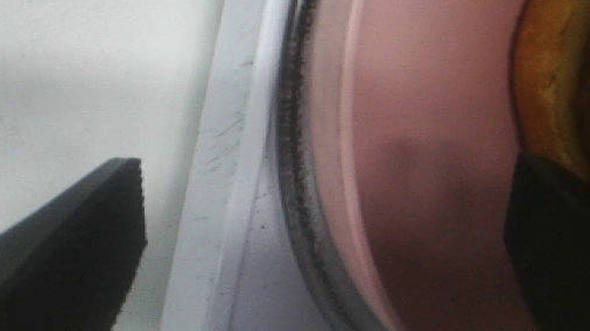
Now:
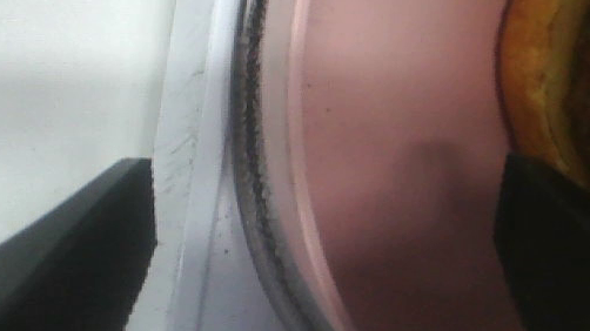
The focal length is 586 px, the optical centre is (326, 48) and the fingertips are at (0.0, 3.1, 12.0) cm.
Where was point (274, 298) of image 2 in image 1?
[307, 269]
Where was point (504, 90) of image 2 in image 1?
[516, 90]
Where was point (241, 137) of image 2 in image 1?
[284, 122]
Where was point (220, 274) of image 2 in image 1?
[257, 245]
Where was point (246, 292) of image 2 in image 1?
[280, 263]
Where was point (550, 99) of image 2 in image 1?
[559, 97]
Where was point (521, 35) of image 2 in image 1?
[535, 39]
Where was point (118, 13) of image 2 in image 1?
[169, 8]
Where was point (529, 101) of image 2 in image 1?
[539, 99]
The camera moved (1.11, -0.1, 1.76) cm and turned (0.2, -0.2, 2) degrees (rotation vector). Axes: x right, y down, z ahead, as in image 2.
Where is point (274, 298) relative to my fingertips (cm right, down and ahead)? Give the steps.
Match in image 1: (307, 269)
Lens distortion: small
Without the rotation = (307, 269) rotated by (-0.2, 0.2, -2) degrees = (317, 272)
Disparity in x = 317 − 274 = 43 px
Pixels from centre = 317 − 326 = -9 px
Depth = (focal length × move right − pixels from centre × move ahead) ÷ disparity = (586 × 1.11 − (-9) × 1.76) ÷ 43 = (650.46 − (-15.84)) ÷ 43 = 666.3 ÷ 43 = 15.5 cm
Right of the camera = (x − centre x) × depth ÷ focal length = (274 − 326) × 15.5 ÷ 586 = -1.4 cm
Down from the camera = (y − centre y) × depth ÷ focal length = (298 − 48) × 15.5 ÷ 586 = 6.6 cm
From the fingertips = (right, down, depth) − fingertips = (-1.4, 6.6, 15.5) − (0.0, 3.1, 12.0) = (-1.4, 3.5, 3.5) cm
Would the fingertips close on that exact spot? no
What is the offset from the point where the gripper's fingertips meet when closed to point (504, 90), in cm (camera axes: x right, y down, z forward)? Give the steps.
Match in image 1: (516, 90)
Lens distortion: small
Without the rotation = (516, 90) rotated by (-0.2, 0.2, -2) degrees = (520, 85)
Disparity in x = 520 − 504 = 16 px
Pixels from centre = 520 − 326 = 194 px
Depth = (focal length × move right − pixels from centre × move ahead) ÷ disparity = (586 × 1.11 − 194 × 1.76) ÷ 16 = (650.46 − 341.44) ÷ 16 = 309.02 ÷ 16 = 19.3 cm
Right of the camera = (x − centre x) × depth ÷ focal length = (504 − 326) × 19.3 ÷ 586 = 5.9 cm
Down from the camera = (y − centre y) × depth ÷ focal length = (90 − 48) × 19.3 ÷ 586 = 1.4 cm
From the fingertips = (right, down, depth) − fingertips = (5.9, 1.4, 19.3) − (0.0, 3.1, 12.0) = (5.9, -1.7, 7.3) cm
Would the fingertips close on that exact spot? no
